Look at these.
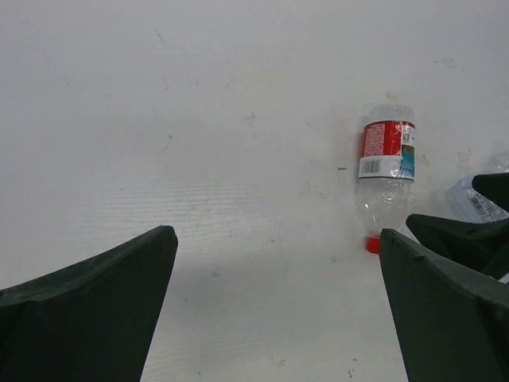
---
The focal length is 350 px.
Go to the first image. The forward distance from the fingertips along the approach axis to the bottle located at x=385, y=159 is 19.6cm.
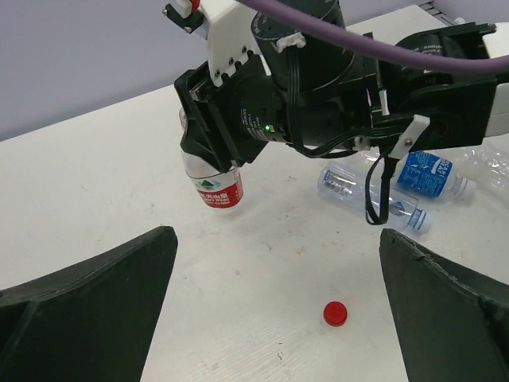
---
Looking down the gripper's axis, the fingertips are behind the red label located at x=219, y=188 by 20.4cm.
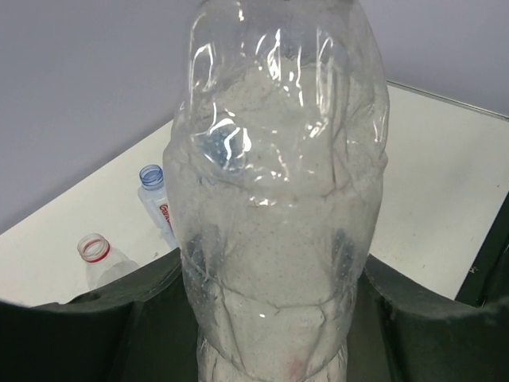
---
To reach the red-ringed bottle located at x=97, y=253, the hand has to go left.
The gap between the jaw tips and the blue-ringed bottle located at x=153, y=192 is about 34.5cm.
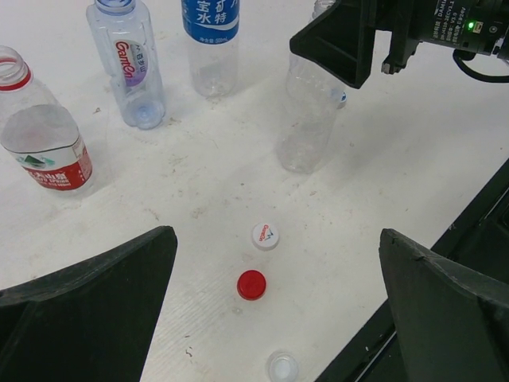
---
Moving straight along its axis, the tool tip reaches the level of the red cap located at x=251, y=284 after 8.3cm.
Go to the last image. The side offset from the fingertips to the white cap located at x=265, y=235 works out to 2.4cm to the left.
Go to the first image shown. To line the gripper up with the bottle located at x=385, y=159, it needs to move 11.2cm to the right.
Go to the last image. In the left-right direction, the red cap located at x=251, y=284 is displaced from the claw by 3.6cm to the left.
